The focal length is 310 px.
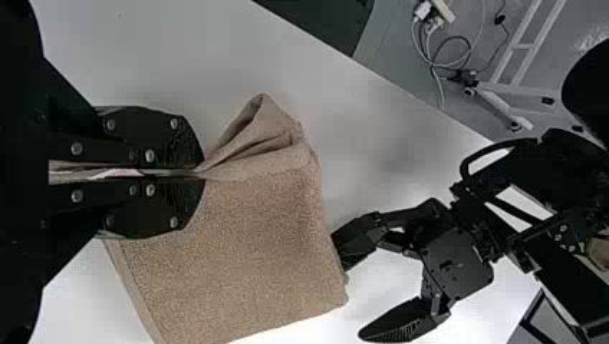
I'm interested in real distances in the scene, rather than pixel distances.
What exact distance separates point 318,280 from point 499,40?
5.194 ft

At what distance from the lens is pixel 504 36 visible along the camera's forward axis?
142.4 cm

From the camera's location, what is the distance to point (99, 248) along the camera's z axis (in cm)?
26.4

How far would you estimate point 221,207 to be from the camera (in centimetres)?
24.9

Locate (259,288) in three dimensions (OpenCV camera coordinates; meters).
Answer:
(-0.045, 0.106, 0.280)

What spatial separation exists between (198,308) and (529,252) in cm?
26.5

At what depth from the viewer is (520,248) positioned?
0.789 feet

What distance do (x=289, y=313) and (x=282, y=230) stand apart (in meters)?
0.09

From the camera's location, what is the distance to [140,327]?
30.4 centimetres

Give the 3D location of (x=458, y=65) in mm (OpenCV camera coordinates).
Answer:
(660, -467, 1367)

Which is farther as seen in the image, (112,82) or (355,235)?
(355,235)

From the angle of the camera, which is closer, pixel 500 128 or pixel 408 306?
pixel 408 306

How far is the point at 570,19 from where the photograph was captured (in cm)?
161.5

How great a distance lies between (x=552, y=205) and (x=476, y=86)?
128.3 centimetres

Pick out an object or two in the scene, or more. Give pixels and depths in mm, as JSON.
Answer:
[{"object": "towel", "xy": [244, 251], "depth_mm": 266}]

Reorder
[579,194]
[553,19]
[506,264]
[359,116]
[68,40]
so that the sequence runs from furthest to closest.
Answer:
[553,19] → [506,264] → [359,116] → [579,194] → [68,40]

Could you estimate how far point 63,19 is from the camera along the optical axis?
0.675ft

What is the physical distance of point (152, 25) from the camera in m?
0.23
